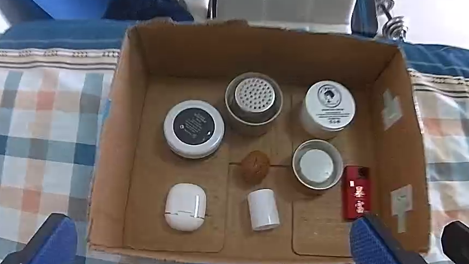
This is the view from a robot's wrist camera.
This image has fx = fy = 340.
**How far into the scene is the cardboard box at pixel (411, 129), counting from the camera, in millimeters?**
about 334mm

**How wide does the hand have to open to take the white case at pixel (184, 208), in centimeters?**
about 4.6cm

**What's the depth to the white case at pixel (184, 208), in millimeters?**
about 363mm

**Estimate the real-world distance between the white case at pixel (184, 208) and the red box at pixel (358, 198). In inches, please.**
about 8.4in

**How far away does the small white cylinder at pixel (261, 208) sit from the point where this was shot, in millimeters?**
about 364mm

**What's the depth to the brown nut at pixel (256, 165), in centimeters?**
about 39.8cm

